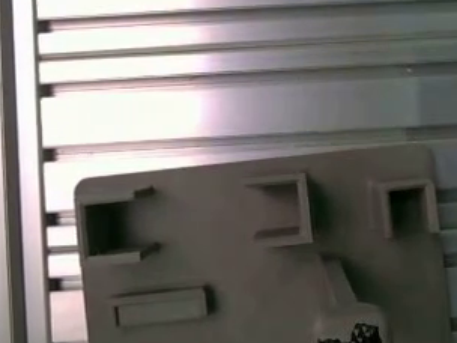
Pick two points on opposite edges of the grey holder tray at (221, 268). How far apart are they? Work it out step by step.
Actual size ≈ 21.6 cm
Edges: (87, 312), (445, 279)
Size in the image = √((445 - 87)² + (312 - 279)²) = 360 px
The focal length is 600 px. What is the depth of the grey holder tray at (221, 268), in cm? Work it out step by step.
Depth = focal length · actual size / size in the image = 600 · 21.6 / 360 = 36.0 cm
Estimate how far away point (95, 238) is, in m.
0.329
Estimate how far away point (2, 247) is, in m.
0.361
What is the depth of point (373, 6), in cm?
37.2
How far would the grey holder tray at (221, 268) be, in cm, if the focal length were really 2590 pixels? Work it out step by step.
Depth = focal length · actual size / size in the image = 2590 · 21.6 / 360 = 155.4 cm
